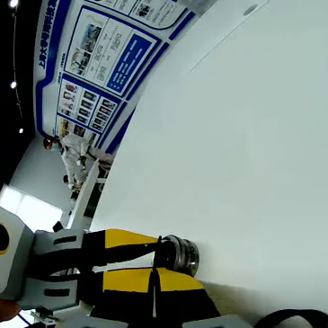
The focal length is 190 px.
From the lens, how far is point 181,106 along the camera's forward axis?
330 millimetres

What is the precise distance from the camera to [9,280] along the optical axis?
9.0cm

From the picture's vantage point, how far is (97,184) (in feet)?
6.80

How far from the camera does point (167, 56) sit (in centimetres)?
89.6

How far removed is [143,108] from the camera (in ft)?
2.32

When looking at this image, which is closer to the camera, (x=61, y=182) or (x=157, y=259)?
(x=157, y=259)

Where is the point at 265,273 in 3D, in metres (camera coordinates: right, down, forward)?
(0.057, 0.058, 0.081)

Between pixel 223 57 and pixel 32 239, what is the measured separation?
1.175 feet

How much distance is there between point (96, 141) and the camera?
12.706 feet

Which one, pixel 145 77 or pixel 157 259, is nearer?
pixel 157 259

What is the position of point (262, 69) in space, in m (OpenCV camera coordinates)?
(0.104, -0.101, 0.163)

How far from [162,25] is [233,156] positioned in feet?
7.26

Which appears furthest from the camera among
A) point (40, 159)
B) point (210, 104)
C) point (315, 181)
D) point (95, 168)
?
point (40, 159)

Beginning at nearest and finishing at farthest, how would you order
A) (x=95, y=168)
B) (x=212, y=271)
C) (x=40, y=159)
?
(x=212, y=271) → (x=95, y=168) → (x=40, y=159)

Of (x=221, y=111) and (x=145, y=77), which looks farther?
(x=145, y=77)

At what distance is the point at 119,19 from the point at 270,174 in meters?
2.36

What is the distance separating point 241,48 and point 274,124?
0.17 metres

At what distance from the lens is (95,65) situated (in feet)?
7.49

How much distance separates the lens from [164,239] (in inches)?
5.89

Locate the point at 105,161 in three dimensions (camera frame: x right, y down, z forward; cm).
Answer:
(-73.2, -4.1, 231.7)

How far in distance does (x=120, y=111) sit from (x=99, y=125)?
25.08 inches

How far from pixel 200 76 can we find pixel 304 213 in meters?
0.30

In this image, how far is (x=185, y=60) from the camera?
48.4cm
